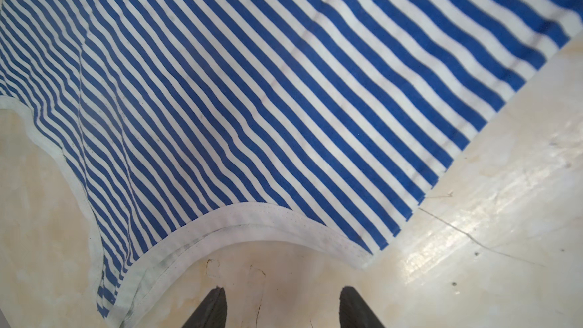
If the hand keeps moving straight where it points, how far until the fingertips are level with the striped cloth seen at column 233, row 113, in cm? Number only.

8.0

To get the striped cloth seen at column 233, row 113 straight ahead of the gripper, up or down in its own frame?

up

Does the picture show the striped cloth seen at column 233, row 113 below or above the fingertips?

above

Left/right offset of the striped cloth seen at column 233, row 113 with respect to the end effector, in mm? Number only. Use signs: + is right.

-28

